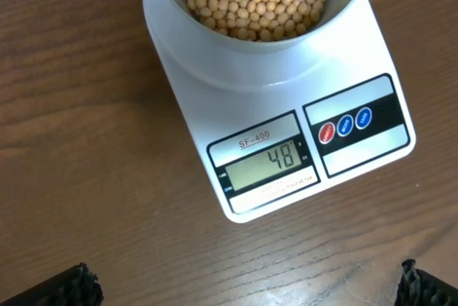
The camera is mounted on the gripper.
How far apart are the fingertips and the scale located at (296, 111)? Report lengths in inches. No need to be exact. Digits only.
6
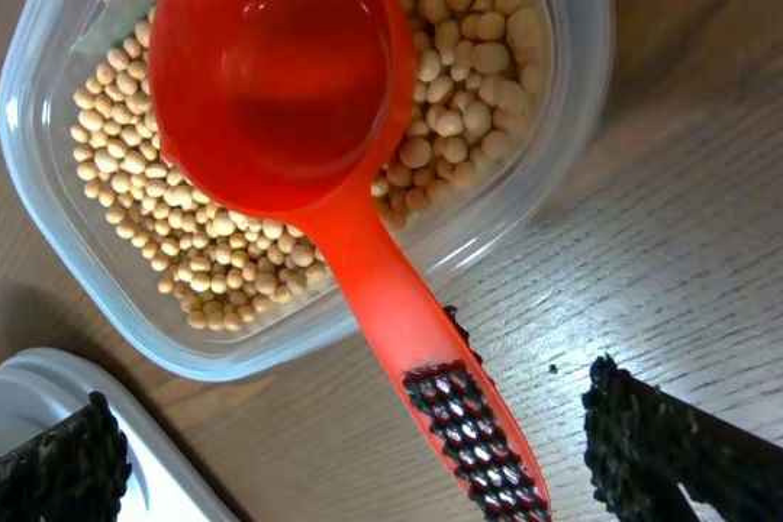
How far apart are the fingertips and the scoop? Report lengths in inches. No need to be exact. Digits only.
4
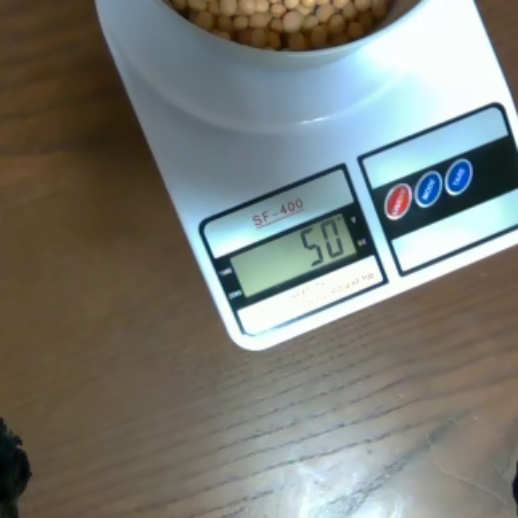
How far apart are the fingertips and the scale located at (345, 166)? Report lengths in inches. No need to be exact. Digits only.
6
